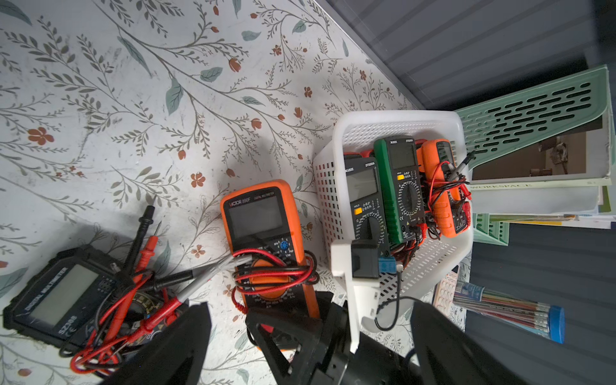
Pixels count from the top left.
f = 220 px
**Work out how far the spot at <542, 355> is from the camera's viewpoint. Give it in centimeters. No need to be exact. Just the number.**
56

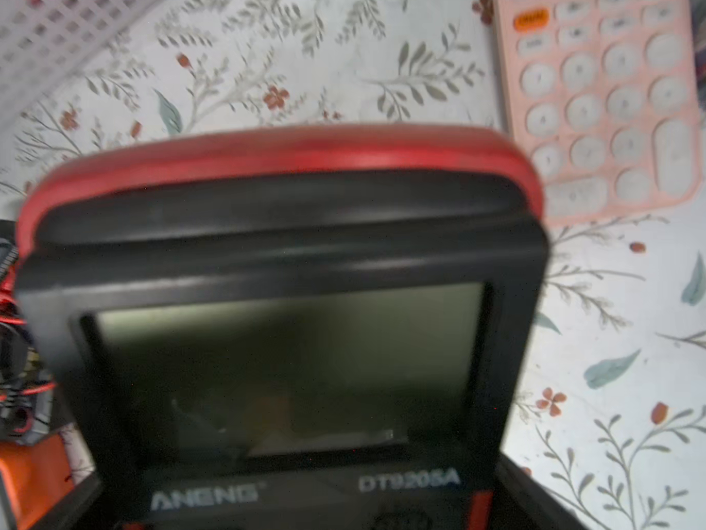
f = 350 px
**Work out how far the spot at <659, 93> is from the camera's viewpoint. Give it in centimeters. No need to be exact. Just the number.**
20

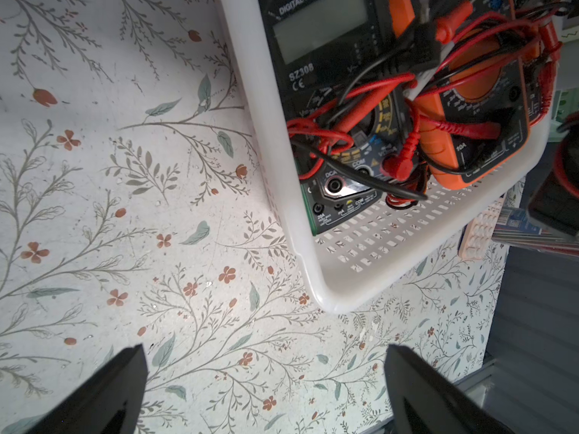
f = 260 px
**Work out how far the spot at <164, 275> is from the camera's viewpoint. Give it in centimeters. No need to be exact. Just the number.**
21

